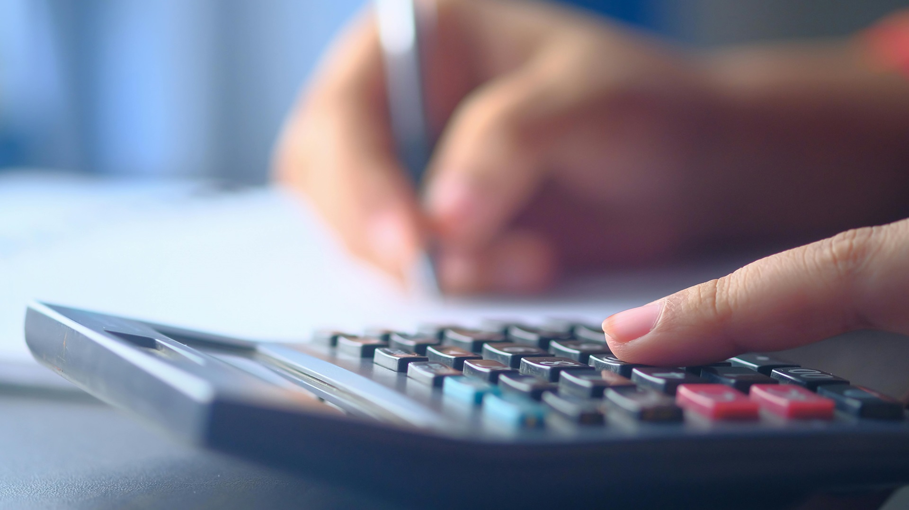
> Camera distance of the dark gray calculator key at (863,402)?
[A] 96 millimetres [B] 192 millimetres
B
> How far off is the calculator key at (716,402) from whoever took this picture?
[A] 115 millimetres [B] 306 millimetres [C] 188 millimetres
C
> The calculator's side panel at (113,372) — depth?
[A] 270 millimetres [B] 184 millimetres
B
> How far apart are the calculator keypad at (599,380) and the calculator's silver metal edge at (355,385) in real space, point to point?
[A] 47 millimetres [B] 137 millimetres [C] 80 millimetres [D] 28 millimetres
A
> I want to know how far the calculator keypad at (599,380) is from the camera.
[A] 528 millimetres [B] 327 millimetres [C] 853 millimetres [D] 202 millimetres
D
